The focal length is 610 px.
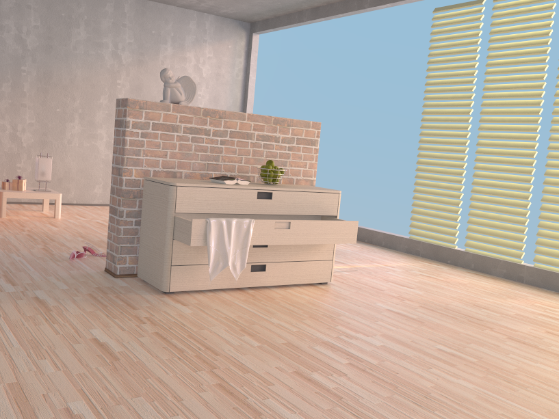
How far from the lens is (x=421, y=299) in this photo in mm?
3752

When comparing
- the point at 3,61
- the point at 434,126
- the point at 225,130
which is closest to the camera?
the point at 225,130

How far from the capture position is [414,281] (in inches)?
169

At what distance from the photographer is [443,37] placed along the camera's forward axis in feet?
17.5

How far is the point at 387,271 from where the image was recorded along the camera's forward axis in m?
4.60

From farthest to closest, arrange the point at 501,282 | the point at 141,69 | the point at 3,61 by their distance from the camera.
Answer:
the point at 141,69 > the point at 3,61 > the point at 501,282

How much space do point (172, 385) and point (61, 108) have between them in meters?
5.44

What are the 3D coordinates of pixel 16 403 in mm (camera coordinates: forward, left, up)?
(1841, 796, -589)

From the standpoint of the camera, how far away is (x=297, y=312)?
3.19 meters

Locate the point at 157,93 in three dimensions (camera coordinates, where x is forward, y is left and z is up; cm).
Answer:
(739, 149, 141)

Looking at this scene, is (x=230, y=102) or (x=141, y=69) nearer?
(x=141, y=69)

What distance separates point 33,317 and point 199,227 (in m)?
0.89

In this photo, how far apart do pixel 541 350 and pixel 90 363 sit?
6.69 ft

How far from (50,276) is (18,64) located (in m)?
3.88

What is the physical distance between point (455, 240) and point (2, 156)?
4.75m

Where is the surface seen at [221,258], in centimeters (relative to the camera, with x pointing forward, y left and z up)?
(318, 31, -25)

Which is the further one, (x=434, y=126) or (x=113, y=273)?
(x=434, y=126)

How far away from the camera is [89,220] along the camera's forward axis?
232 inches

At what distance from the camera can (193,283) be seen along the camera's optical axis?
3364 mm

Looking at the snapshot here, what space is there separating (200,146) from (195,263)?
2.67 feet

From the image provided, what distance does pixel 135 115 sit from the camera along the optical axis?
11.6ft

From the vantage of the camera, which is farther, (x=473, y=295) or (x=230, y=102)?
(x=230, y=102)

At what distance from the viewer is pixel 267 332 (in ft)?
9.12
